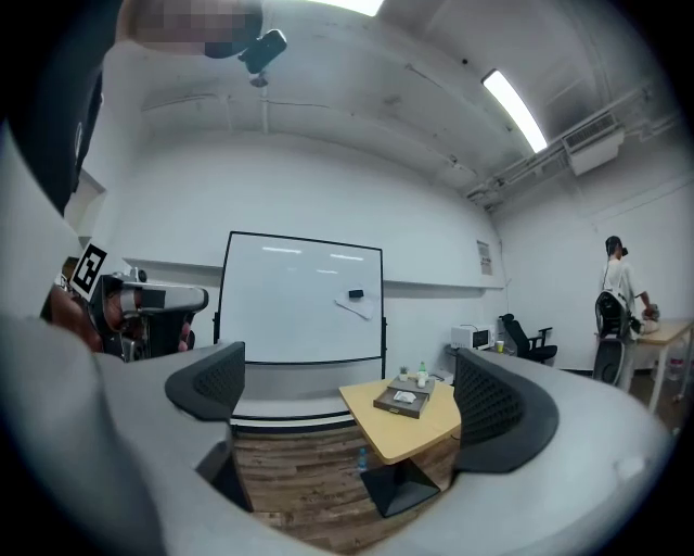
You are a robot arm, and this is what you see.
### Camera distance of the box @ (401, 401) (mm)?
roughly 666 millimetres

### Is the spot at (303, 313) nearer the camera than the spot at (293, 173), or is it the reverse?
the spot at (303, 313)

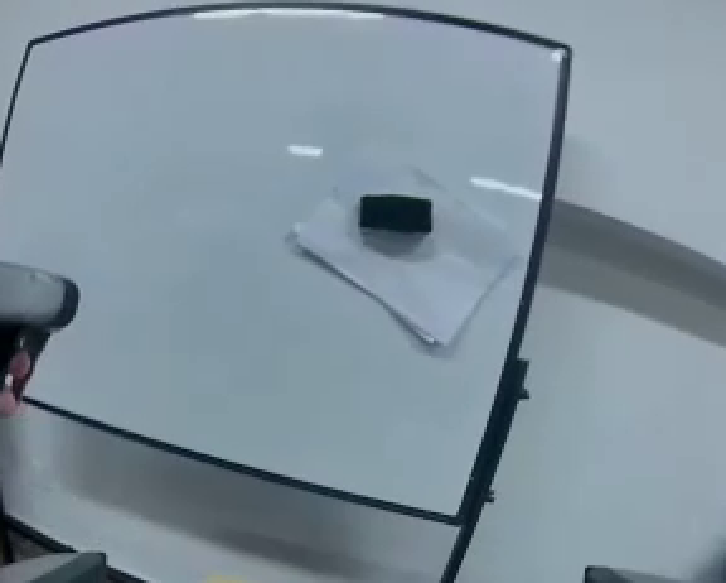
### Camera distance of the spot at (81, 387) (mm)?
roughly 689 millimetres

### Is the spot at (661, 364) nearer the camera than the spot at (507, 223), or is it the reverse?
the spot at (507, 223)

